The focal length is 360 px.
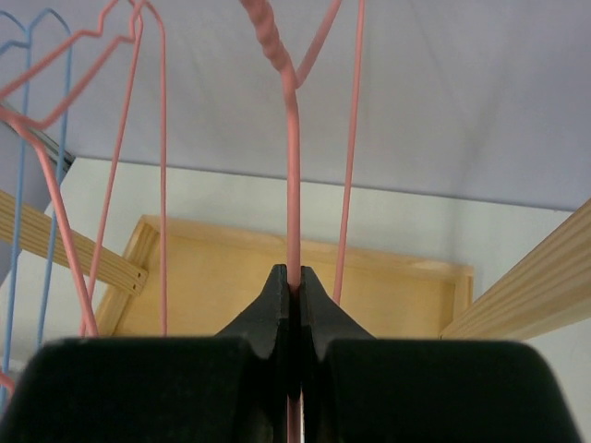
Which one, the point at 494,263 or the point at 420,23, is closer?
the point at 420,23

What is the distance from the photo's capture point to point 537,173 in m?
0.532

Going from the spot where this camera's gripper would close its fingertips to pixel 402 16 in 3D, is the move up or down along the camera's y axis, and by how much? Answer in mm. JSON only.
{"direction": "up", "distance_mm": 233}

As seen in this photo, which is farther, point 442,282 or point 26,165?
point 26,165

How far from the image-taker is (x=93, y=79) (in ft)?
1.865

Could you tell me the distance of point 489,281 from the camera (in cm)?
56.3

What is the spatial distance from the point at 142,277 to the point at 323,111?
0.427 meters

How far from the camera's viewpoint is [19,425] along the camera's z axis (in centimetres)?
2.9

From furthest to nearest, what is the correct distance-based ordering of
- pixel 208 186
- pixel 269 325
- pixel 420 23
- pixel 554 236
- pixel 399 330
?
pixel 208 186
pixel 399 330
pixel 420 23
pixel 554 236
pixel 269 325

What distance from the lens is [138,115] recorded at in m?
0.632

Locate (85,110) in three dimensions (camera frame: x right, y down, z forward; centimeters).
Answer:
(-39.2, -21.1, 65.6)

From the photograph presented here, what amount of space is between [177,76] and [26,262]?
1.702 ft

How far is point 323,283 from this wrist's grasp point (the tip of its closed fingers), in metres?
0.459

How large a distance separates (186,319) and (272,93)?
0.392 m

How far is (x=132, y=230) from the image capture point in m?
0.717

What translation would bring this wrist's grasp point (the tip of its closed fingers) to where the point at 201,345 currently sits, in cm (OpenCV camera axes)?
(-0.7, -0.8, -11.6)

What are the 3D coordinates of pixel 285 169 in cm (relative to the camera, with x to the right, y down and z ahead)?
(-2.5, -10.6, 68.6)

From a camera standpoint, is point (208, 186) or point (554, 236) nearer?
point (554, 236)

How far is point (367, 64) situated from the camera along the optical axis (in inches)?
16.83

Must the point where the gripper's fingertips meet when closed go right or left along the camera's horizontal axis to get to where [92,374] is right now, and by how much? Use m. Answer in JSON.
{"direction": "left", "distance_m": 0.017}

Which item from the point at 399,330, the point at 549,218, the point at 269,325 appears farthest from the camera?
the point at 549,218

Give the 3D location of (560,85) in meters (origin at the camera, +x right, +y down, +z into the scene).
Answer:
(0.288, -0.155, 0.395)

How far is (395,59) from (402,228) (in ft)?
0.979

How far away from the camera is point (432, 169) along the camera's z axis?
582 mm

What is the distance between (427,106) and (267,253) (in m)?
0.346

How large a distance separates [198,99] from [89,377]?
1.907 ft

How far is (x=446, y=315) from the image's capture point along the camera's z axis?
0.545m
